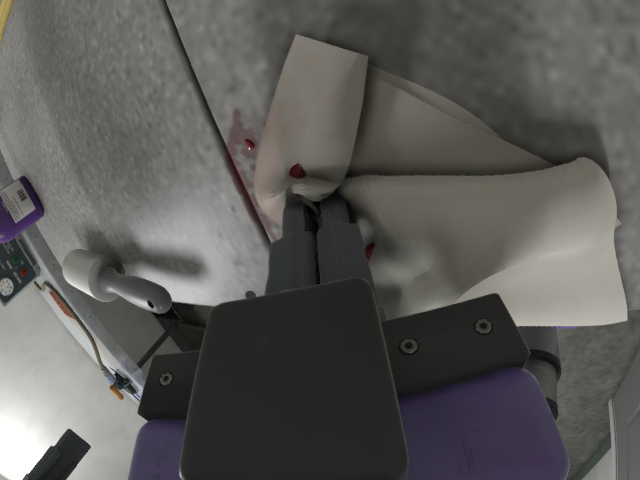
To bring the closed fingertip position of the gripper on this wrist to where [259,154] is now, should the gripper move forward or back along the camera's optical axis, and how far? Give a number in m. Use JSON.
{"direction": "back", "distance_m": 0.021}

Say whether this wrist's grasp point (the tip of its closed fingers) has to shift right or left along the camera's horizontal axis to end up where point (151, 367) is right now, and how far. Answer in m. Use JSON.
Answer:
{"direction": "left", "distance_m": 0.046}

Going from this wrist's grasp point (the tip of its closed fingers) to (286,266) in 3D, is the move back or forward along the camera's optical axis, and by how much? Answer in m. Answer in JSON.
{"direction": "back", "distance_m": 0.046}

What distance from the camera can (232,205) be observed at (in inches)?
7.48

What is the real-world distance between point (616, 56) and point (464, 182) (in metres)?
0.082

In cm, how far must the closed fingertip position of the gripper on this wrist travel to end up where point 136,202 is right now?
17.4

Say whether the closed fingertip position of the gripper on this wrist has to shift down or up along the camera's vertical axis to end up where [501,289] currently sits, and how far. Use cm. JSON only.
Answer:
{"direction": "down", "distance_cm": 3.3}

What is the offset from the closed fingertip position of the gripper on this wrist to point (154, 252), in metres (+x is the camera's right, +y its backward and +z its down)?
(-0.152, -0.111, 0.021)

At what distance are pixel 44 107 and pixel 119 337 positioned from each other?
256.0 cm

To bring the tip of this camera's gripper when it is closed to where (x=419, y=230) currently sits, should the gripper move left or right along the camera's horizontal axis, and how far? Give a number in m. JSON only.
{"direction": "right", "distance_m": 0.036}

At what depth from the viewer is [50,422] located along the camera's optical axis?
152.0cm

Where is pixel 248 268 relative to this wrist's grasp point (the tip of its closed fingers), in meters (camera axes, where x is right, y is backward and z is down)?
(-0.049, -0.061, 0.029)

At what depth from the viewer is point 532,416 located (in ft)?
0.145

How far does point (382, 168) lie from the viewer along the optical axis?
0.443 feet

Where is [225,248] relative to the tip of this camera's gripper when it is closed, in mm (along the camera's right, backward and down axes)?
(-65, -59, 15)

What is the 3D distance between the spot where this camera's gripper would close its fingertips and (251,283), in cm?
9.4

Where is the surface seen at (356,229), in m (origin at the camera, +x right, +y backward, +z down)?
(0.014, -0.120, -0.004)

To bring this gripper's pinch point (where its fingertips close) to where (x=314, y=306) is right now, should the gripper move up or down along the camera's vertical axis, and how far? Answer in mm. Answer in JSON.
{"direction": "down", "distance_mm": 21}

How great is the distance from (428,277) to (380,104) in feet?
0.231

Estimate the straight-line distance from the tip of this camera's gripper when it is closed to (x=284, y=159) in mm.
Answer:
37
